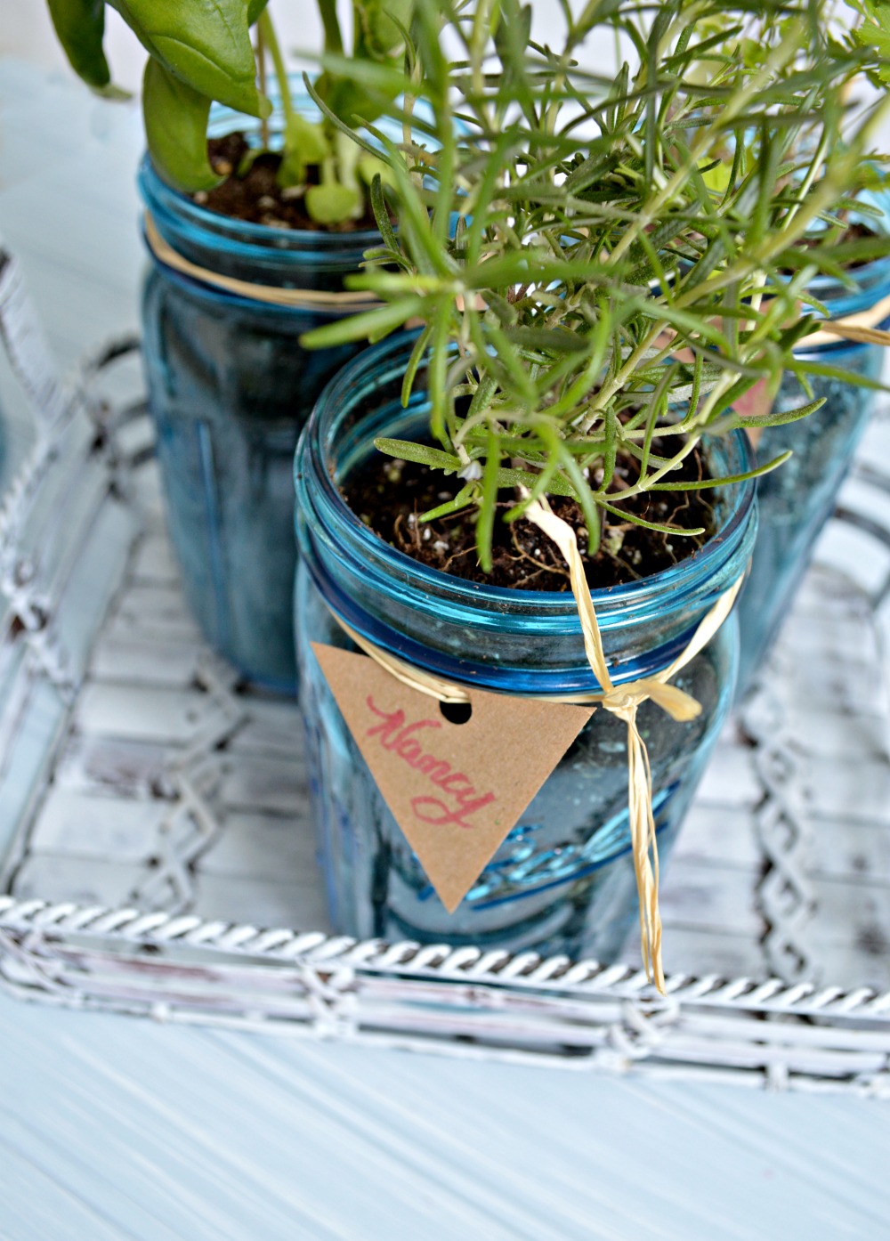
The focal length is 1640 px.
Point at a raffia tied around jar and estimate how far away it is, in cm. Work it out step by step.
Location: (610, 704)
Opposite edges: (525, 510), (663, 991)
Size in the image = sqrt((663 - 525)**2 + (991 - 510)**2) = 500 px
True size ~ 8.1 cm
Distance from the camera = focal length * true size / size in the image = 1640 * 8.1 / 500 = 26.6 cm
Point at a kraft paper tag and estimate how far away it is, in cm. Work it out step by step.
Location: (449, 762)
Opposite edges: (314, 651), (521, 815)
Size in the image = sqrt((521 - 314)**2 + (815 - 651)**2) = 264 px
True size ~ 4.5 cm
Distance from the camera = focal length * true size / size in the image = 1640 * 4.5 / 264 = 28.0 cm
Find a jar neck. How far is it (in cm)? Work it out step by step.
Location: (481, 610)
Opposite edges: (299, 498), (691, 632)
Size in the image = sqrt((691 - 299)**2 + (632 - 498)**2) = 414 px
True size ~ 6.7 cm
Distance from the camera = focal length * true size / size in the image = 1640 * 6.7 / 414 = 26.5 cm
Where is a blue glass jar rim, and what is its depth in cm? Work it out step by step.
Location: (465, 588)
Opposite edges: (302, 443), (700, 577)
Size in the image = sqrt((700 - 302)**2 + (577 - 443)**2) = 420 px
True size ~ 6.7 cm
Distance from the camera = focal length * true size / size in the image = 1640 * 6.7 / 420 = 26.2 cm
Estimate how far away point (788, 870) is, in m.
0.381
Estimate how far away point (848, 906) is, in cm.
37.8
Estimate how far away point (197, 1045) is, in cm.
34.7
